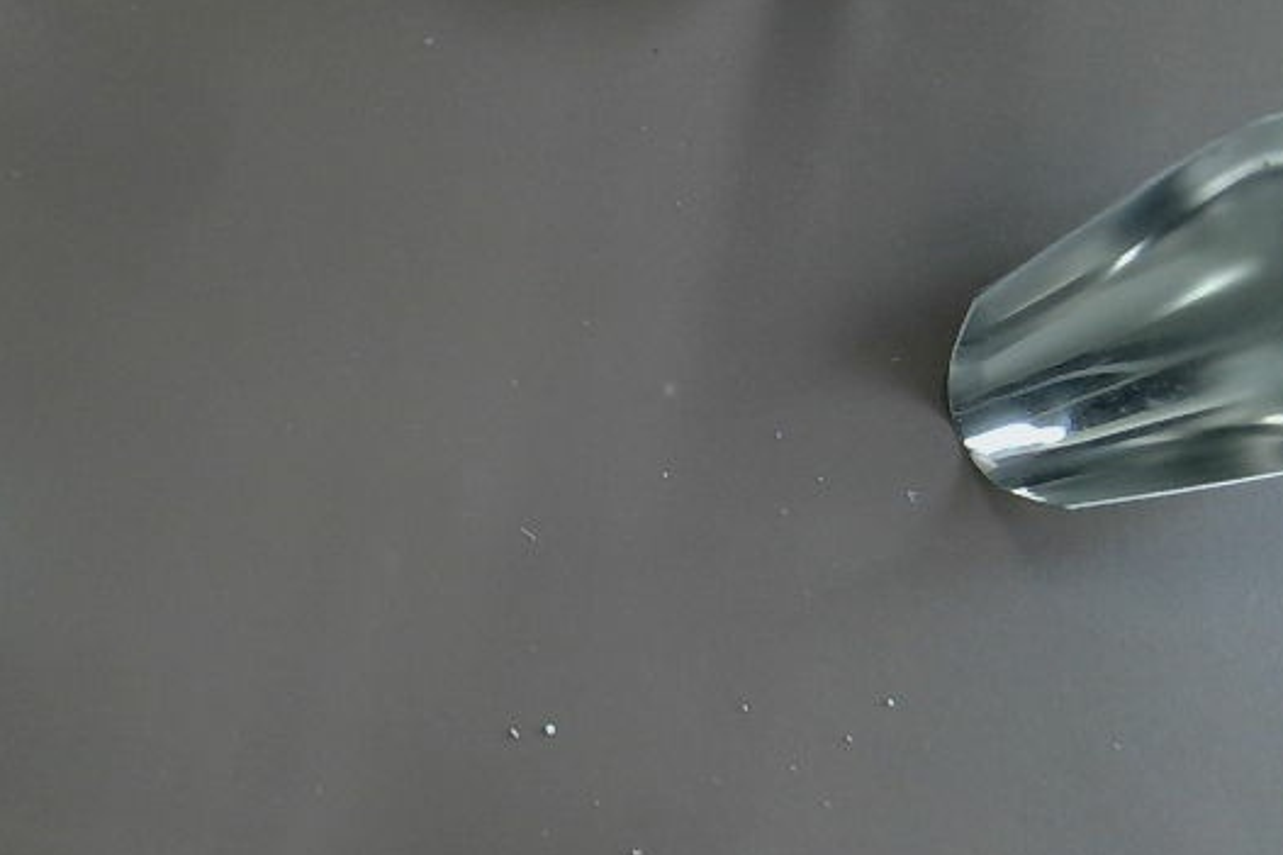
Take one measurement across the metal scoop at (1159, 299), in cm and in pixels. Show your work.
True size: about 8.7 cm
Opposite edges: (1141, 188), (1192, 488)
Size in pixels = sqrt((1192 - 1141)^2 + (488 - 188)^2) = 304 px
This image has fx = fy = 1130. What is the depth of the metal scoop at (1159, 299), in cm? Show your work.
Distance from the camera = focal length * true size / size in pixels = 1130 * 8.7 / 304 = 32.3 cm
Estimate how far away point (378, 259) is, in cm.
37.9
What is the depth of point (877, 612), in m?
0.345
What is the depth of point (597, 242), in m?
0.373
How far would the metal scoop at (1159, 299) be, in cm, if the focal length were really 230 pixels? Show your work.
Distance from the camera = focal length * true size / size in pixels = 230 * 8.7 / 304 = 6.6 cm
